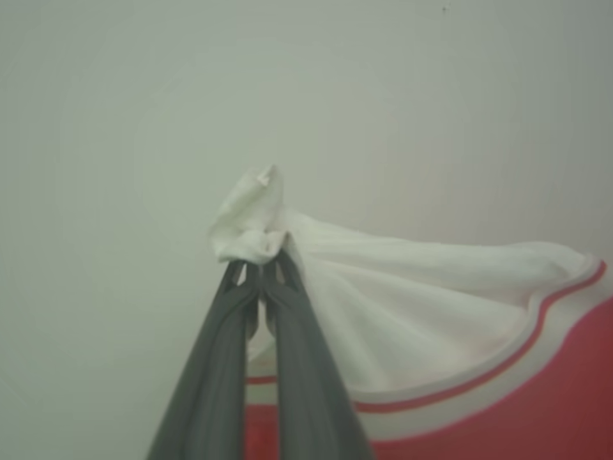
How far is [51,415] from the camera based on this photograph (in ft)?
0.736

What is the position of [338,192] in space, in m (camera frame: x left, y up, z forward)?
(-0.032, 0.039, 0.325)

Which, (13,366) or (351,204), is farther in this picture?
(351,204)

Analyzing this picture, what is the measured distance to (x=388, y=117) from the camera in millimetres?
330

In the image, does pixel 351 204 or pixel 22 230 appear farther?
pixel 351 204

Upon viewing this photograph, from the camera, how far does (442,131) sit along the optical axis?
1.141ft

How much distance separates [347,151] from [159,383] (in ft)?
0.882

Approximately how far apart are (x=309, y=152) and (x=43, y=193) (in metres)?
0.246

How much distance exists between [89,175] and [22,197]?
5.8 cm

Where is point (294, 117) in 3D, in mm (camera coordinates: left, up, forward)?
(13, 111, 303)

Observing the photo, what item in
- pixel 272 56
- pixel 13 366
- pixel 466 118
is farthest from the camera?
pixel 466 118

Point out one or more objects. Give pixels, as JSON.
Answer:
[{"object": "white sleeve", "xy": [411, 299]}]

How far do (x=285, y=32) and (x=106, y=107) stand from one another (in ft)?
0.602

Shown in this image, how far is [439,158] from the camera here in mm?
355

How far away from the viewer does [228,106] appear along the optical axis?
0.944ft

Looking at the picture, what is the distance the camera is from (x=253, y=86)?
0.955ft

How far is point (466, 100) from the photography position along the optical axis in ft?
1.131

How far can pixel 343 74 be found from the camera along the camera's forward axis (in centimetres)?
31.2
